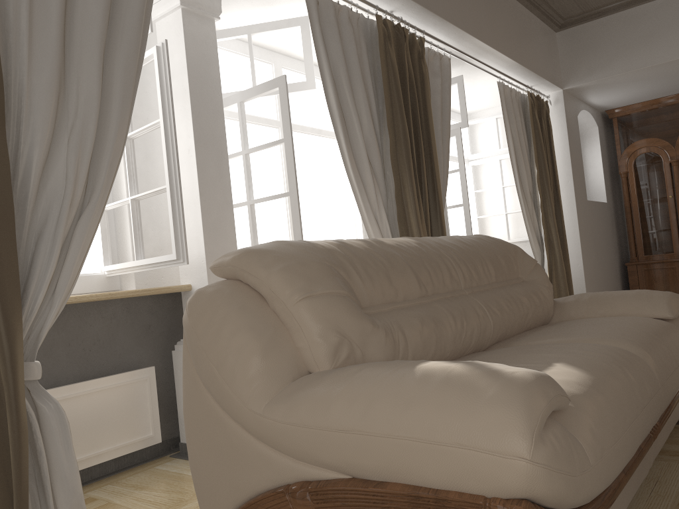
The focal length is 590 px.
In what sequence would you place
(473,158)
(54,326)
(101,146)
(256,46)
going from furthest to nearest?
(473,158) → (256,46) → (54,326) → (101,146)

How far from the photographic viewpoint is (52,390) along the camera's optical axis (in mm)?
2340

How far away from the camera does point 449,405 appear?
112 cm

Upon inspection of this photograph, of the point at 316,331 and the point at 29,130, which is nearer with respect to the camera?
the point at 316,331

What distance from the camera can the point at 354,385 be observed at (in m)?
1.28

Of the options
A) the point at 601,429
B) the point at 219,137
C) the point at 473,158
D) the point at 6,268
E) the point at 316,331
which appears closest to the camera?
the point at 601,429

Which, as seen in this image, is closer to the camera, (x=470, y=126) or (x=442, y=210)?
(x=442, y=210)

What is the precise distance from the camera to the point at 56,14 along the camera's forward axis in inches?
72.6

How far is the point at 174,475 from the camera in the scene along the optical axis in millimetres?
2490

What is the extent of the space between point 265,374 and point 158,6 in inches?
82.8

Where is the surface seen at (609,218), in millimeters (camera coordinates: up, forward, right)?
(403, 6552, 3003)

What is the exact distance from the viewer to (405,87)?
3.41 metres

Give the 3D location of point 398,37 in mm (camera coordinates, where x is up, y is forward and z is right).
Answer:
(1264, 3422, 345)

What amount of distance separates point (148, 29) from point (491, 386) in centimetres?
179

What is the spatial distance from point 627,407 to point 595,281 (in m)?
4.72

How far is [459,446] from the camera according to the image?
1.07m

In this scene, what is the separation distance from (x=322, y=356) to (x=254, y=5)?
8.04 ft

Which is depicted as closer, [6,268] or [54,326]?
[6,268]

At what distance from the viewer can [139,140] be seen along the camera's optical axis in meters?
2.90

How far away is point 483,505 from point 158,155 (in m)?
2.45

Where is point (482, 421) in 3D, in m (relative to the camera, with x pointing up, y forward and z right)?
(-0.30, 1.06, 0.26)

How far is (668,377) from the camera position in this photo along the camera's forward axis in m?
1.92

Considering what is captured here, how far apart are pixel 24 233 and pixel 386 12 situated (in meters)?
2.39
